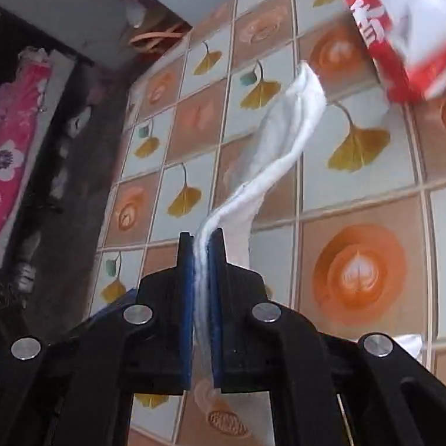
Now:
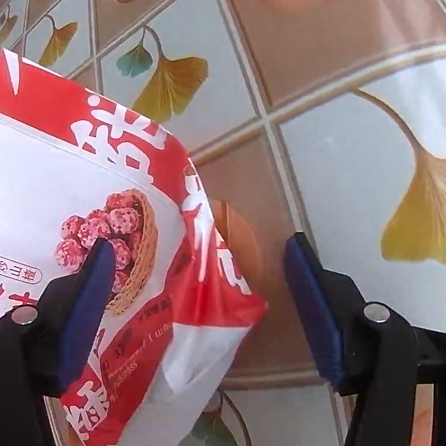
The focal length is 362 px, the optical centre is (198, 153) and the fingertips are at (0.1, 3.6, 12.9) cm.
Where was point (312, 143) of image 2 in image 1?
out of view
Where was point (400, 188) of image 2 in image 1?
out of view
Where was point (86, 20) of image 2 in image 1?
[404, 136]
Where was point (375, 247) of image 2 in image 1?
out of view
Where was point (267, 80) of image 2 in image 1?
out of view
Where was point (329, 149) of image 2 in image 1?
out of view
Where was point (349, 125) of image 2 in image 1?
out of view
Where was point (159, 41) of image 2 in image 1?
out of view
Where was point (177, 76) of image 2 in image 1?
out of view
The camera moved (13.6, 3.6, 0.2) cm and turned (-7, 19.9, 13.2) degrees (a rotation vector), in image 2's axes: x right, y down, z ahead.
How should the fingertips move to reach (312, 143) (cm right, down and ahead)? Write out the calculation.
Match in image 1: out of view, so can't triangulate
Depth by eye: about 13.3 cm
Right of the camera: about 4.4 cm
Down from the camera: about -0.4 cm
From the fingertips = (right, down, depth) - fingertips = (4.4, -0.4, 13.3) - (0.1, 3.6, 12.9) = (4.3, -4.0, 0.4) cm
Would closing now pinch that exact spot? no
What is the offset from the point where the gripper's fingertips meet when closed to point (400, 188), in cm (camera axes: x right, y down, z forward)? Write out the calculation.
Match in image 1: out of view, so can't triangulate
Depth by eye: about 11.0 cm
Right of the camera: about 6.9 cm
Down from the camera: about 1.2 cm
From the fingertips = (right, down, depth) - fingertips = (6.9, 1.2, 11.0) - (0.1, 3.6, 12.9) = (6.8, -2.4, -1.9) cm
Would closing now pinch that exact spot? no
